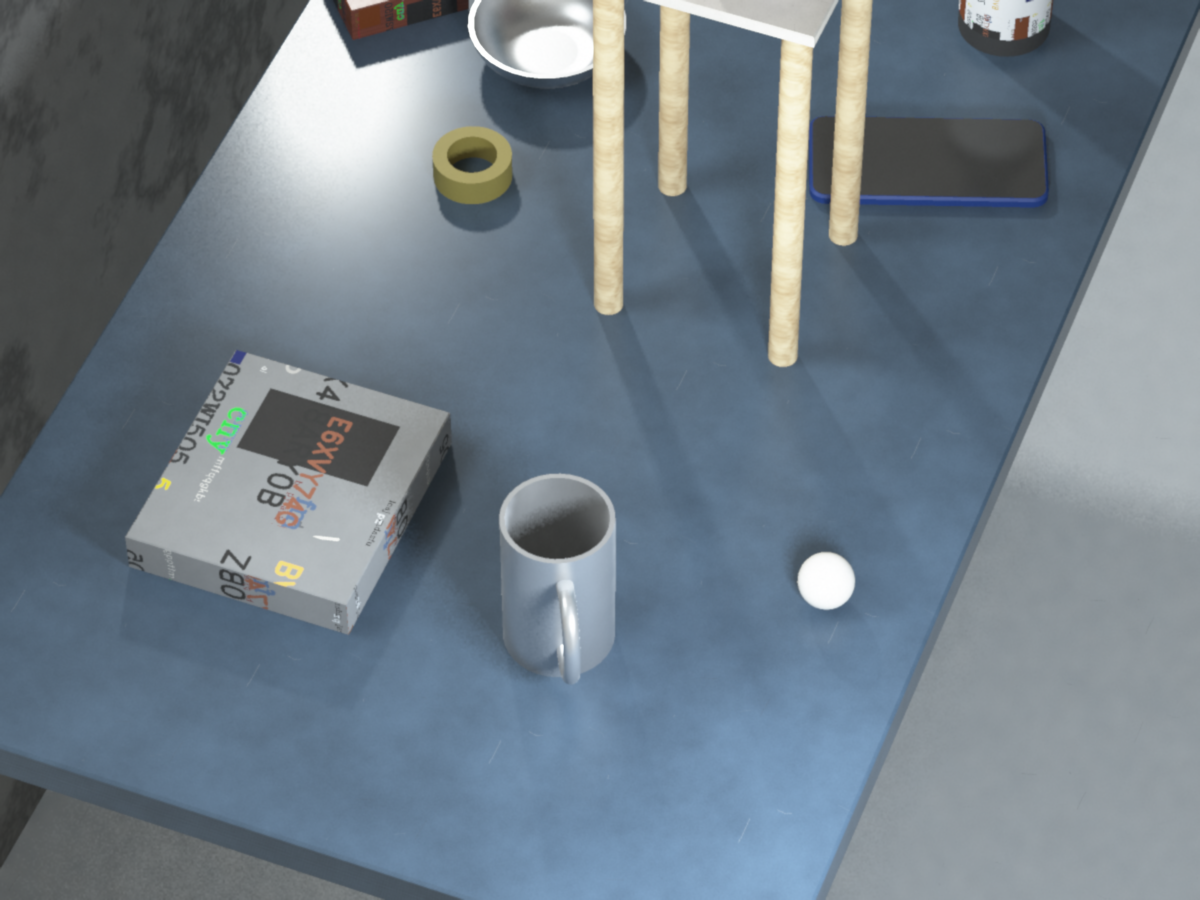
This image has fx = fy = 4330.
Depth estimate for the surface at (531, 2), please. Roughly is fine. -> 2.8 meters
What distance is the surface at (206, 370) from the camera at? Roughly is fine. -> 2.7 meters
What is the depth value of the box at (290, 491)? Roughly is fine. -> 2.6 meters
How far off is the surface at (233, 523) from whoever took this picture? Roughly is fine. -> 2.5 meters
